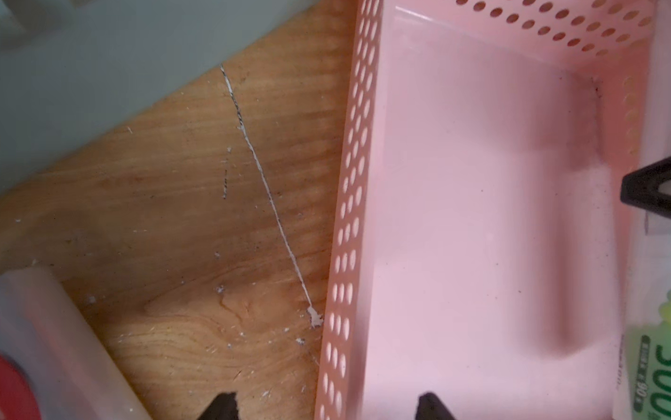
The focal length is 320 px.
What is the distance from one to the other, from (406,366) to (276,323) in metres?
0.085

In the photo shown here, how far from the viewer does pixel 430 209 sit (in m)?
0.220

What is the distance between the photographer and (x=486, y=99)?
251 millimetres

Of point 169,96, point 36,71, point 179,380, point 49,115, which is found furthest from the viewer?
point 169,96

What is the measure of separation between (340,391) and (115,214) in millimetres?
147

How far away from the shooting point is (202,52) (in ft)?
0.576

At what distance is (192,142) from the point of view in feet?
0.619

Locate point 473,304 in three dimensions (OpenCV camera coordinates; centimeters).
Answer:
(9.3, 6.1, 21.5)

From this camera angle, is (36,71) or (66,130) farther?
(66,130)

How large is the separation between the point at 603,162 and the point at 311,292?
0.850 ft

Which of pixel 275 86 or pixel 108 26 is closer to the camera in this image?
pixel 108 26

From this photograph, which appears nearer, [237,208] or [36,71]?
[36,71]

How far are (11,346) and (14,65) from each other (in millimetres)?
97

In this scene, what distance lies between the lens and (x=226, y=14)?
0.163 meters

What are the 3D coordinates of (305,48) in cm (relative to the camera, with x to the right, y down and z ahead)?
(-2.1, -10.3, 22.3)

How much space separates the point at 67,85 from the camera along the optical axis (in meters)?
0.124

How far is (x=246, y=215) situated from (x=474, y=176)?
0.162 meters

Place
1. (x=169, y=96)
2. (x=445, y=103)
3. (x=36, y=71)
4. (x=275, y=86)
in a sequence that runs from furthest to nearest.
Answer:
(x=445, y=103) → (x=275, y=86) → (x=169, y=96) → (x=36, y=71)

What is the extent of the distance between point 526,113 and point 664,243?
4.94 inches

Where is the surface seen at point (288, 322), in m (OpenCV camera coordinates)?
(-0.028, 0.063, 0.184)

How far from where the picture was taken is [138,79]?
15.4cm

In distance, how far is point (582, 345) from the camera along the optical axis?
232 millimetres

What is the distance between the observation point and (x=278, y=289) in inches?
7.34
